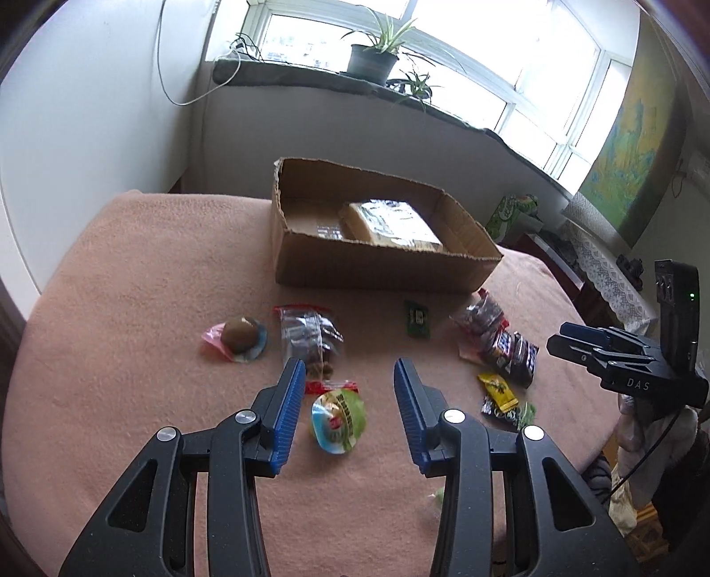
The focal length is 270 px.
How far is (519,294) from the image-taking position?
38.0 centimetres

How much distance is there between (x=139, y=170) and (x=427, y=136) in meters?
0.758

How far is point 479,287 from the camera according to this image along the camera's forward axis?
0.321 m

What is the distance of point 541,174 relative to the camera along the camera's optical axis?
856mm

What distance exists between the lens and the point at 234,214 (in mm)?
299

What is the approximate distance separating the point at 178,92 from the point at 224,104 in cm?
16.6

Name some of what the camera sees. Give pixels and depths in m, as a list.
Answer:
- round green-and-white wrapped sweet (339, 421): 0.154 m
- small green packet (417, 320): 0.261 m

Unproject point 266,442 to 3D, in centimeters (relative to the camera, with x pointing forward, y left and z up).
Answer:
(7.2, 2.6, -4.5)

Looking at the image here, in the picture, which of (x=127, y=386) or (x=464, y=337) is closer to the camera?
(x=127, y=386)

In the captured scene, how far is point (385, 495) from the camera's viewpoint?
0.462 feet

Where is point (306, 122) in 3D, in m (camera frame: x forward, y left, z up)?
(0.622, 0.117, 0.466)

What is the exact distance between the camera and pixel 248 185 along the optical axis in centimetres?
72.0

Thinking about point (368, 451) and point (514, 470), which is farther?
point (368, 451)

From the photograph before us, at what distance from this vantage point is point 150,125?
0.321m

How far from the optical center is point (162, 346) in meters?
0.164

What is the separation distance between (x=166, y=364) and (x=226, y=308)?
70mm

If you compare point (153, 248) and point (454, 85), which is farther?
point (454, 85)

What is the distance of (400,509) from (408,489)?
0.60 inches
